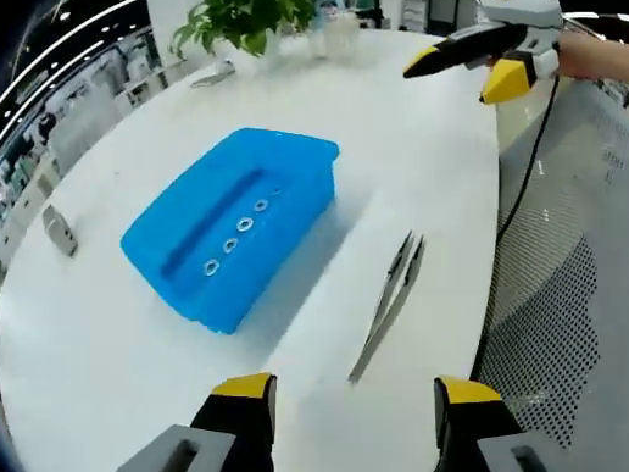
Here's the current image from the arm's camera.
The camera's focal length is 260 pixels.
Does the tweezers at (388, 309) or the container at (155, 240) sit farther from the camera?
container
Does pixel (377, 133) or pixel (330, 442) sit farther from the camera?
pixel (377, 133)
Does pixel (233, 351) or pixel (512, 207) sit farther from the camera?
pixel (512, 207)
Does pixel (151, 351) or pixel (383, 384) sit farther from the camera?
pixel (151, 351)
